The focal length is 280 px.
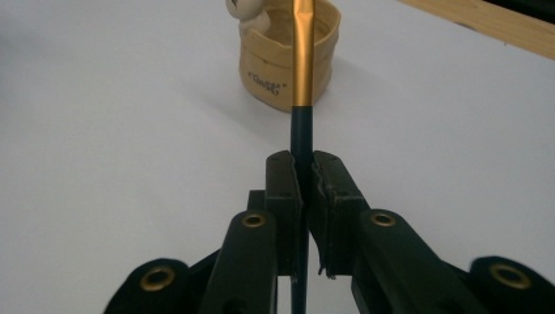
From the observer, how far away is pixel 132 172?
0.238m

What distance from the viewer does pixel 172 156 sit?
245 mm

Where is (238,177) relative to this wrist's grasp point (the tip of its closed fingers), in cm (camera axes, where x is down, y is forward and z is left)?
(0.8, 12.1, 4.0)

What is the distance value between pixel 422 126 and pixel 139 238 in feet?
0.829

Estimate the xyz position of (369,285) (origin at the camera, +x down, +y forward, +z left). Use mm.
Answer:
(30, 65, -22)

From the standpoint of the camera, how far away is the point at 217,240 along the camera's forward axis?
0.208 metres

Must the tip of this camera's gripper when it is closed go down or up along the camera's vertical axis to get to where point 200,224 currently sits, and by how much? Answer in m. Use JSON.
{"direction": "down", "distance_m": 0.042}

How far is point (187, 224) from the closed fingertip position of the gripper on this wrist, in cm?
13.4

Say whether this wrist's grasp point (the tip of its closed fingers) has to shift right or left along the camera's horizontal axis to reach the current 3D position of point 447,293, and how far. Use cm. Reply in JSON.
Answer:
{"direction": "right", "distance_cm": 1.9}

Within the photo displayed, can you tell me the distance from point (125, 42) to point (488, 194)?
1.280ft

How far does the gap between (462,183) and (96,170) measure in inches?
11.91

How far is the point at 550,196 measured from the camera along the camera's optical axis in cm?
21.9

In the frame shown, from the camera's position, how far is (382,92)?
0.275 meters

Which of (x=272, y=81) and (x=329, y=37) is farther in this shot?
(x=272, y=81)

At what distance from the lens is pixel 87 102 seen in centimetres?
27.8

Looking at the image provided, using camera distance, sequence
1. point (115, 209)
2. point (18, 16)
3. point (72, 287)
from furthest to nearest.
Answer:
point (18, 16), point (115, 209), point (72, 287)

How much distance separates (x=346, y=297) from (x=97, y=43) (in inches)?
14.28

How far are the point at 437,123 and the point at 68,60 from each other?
0.386 meters

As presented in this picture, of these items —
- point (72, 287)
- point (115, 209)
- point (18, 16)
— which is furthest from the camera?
point (18, 16)

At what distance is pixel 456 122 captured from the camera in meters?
0.256

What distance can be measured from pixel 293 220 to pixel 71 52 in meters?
0.364

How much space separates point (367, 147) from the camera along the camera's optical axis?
24.5 cm

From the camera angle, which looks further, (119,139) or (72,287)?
(119,139)

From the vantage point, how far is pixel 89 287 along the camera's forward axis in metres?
0.193

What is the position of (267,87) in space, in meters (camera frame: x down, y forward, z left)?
(-0.060, 0.240, 0.007)

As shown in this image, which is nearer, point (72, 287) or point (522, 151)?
point (72, 287)

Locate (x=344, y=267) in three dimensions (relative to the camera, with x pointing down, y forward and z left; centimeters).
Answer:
(3.0, 7.8, -1.9)
